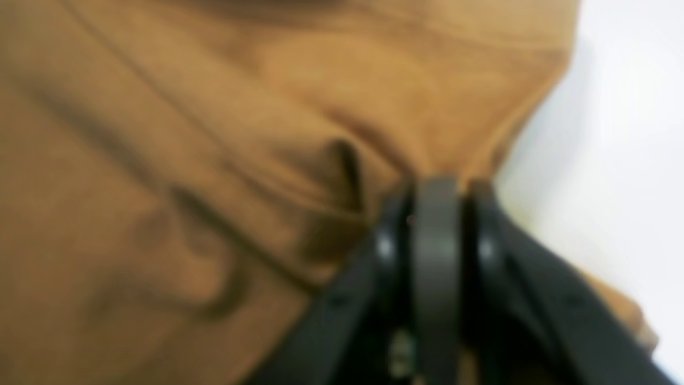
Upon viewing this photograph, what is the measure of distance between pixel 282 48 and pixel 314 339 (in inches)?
3.37

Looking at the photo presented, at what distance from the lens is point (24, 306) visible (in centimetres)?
13.7

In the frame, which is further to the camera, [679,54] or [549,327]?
[679,54]

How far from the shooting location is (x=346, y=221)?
0.13 metres

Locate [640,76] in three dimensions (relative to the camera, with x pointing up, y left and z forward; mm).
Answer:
(32, -80, 141)

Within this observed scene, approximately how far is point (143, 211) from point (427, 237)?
0.242ft

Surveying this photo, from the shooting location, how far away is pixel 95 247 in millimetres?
137

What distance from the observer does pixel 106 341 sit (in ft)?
0.45

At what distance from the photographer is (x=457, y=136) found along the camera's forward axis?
5.14 inches

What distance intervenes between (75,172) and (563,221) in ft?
0.38

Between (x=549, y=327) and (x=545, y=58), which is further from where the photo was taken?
(x=545, y=58)

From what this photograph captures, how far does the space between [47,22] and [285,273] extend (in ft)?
0.24

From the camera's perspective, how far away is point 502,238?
90 mm

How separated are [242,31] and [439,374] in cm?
9.3

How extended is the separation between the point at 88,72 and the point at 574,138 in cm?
11.6

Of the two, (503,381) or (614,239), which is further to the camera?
(614,239)

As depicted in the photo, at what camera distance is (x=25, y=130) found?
5.51 inches

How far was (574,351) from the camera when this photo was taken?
0.211 feet

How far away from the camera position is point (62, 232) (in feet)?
0.45

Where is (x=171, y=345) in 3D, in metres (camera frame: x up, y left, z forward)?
(-0.036, 0.038, 0.135)

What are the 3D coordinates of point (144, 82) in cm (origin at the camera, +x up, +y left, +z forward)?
(2.4, 4.2, 13.9)
